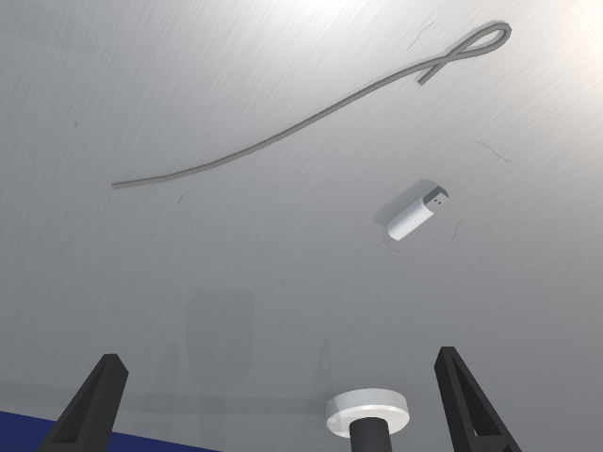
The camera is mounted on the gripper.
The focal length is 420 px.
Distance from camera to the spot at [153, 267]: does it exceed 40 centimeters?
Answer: Nope.
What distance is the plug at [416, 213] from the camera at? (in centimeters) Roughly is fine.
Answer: Roughly 25 centimeters.
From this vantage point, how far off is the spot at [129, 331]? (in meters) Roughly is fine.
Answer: Roughly 0.35 meters.
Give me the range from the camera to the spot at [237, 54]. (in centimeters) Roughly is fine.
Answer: Roughly 19 centimeters.
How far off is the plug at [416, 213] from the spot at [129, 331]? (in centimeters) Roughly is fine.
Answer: Roughly 25 centimeters.
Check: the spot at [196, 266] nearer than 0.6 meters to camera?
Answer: Yep.
